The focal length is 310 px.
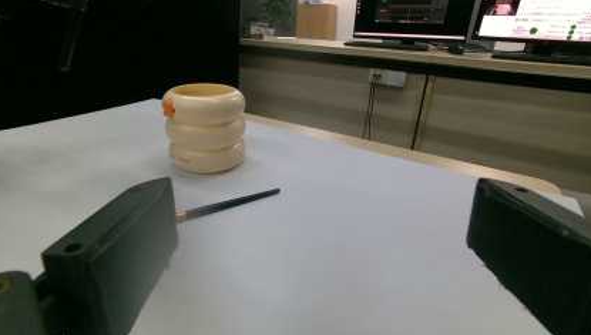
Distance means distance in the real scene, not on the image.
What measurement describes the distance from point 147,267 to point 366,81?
5.137ft

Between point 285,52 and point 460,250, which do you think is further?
point 285,52

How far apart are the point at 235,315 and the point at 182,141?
23.2 cm

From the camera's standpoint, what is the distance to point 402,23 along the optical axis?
1.680 meters

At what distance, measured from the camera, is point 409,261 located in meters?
0.267

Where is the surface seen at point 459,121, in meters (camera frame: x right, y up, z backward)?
(0.754, 0.210, -1.420)

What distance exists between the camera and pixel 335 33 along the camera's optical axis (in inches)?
142.45

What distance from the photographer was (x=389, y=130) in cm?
155.9

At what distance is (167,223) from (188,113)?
0.301m

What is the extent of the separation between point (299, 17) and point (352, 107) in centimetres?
265.1

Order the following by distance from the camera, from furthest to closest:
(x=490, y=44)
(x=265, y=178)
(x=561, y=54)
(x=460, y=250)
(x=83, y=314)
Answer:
(x=490, y=44)
(x=561, y=54)
(x=265, y=178)
(x=460, y=250)
(x=83, y=314)

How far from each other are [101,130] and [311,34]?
3619mm

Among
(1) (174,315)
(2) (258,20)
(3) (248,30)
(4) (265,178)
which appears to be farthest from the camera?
(2) (258,20)

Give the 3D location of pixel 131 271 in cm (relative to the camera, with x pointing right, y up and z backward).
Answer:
(-3.4, -2.2, -6.4)

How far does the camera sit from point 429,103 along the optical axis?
144.8cm

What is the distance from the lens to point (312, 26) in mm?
3714

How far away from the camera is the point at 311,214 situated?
0.325 metres

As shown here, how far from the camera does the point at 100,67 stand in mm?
1340

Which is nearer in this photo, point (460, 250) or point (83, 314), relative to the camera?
point (83, 314)

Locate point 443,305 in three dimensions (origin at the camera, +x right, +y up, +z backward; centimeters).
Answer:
(10.9, -10.1, -22.6)

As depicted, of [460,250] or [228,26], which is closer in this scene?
[460,250]

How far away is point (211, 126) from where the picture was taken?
36.8 centimetres

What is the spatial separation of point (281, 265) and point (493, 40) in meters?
1.711
